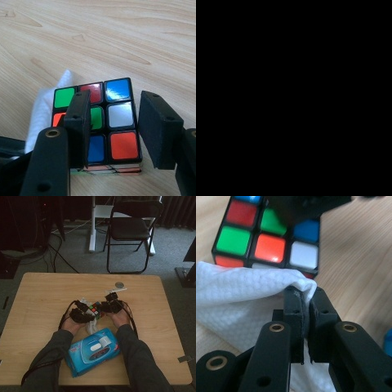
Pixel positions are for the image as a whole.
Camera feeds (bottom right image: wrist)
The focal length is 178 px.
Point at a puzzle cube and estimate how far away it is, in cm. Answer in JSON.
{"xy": [270, 241], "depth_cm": 9.9}
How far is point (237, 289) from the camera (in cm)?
10.3
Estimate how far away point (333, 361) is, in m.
0.07
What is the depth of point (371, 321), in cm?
15.3
